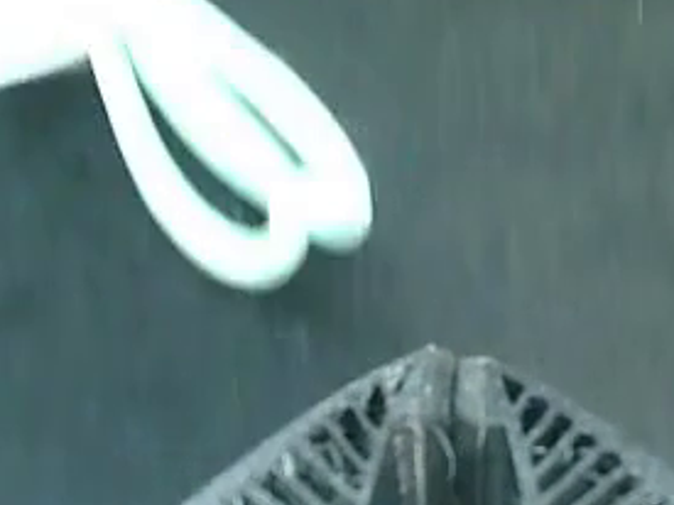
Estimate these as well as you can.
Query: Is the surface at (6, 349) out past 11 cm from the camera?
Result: yes
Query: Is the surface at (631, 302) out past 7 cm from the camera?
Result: yes
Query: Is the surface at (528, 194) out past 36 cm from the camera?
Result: no
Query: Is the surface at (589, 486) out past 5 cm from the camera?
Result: yes
